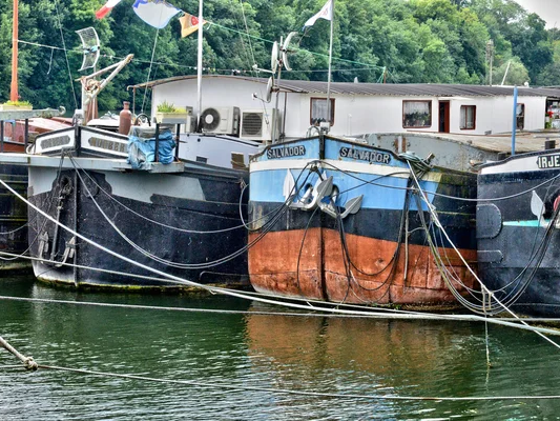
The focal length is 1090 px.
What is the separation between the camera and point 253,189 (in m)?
20.0

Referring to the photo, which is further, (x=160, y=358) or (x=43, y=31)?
(x=43, y=31)

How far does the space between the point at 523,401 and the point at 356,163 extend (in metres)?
6.26

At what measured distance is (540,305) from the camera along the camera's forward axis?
1654cm

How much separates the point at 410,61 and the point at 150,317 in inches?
2191

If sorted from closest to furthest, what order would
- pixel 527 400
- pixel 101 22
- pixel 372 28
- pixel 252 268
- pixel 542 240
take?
pixel 527 400 → pixel 542 240 → pixel 252 268 → pixel 101 22 → pixel 372 28

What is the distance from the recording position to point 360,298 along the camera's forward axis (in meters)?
18.4

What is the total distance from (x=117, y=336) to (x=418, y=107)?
10.7 meters

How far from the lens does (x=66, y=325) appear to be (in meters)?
17.5

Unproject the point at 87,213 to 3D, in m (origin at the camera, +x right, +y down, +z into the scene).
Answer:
(-3.58, 0.05, 20.27)

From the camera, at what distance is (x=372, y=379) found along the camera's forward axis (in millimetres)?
13837

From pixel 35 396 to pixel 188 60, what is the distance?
45.6m

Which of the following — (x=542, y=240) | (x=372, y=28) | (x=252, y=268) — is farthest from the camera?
(x=372, y=28)

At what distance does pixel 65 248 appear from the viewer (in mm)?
20534

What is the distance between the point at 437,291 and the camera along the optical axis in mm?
18301

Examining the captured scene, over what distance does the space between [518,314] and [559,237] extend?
4.87ft

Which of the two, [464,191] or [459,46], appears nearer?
[464,191]

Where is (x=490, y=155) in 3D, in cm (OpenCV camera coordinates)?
(398, -104, 2065)

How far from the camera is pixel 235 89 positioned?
23.9 metres

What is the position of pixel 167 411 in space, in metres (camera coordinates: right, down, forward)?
(-1.26, 2.25, 12.22)

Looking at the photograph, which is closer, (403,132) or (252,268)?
(252,268)

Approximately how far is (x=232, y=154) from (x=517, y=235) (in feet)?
23.7

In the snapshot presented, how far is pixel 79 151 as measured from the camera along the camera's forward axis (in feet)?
65.6
